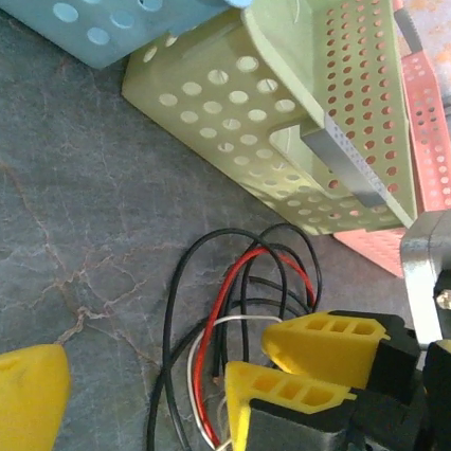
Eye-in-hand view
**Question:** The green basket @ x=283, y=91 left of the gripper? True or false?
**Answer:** False.

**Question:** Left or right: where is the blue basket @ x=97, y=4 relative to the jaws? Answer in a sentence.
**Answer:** The blue basket @ x=97, y=4 is positioned to the gripper's left.

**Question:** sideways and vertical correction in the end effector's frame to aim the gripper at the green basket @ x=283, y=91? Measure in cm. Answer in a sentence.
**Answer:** To line the gripper up with the green basket @ x=283, y=91 in its own frame, it should move 1.5 cm to the right and 4.1 cm up.

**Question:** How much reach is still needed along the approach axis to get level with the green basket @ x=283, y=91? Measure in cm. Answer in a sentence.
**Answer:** The gripper's remaining advance to be level with the green basket @ x=283, y=91 is 10.9 cm.

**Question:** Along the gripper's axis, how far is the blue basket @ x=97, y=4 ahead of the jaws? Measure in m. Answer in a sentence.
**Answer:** The blue basket @ x=97, y=4 lies ahead of the gripper tips, along the gripper axis, by 0.099 m.

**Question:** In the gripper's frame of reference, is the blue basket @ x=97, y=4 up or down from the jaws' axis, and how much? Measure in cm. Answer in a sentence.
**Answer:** The up/down offset of the blue basket @ x=97, y=4 from the tool axis, in gripper coordinates, is 7.4 cm up.

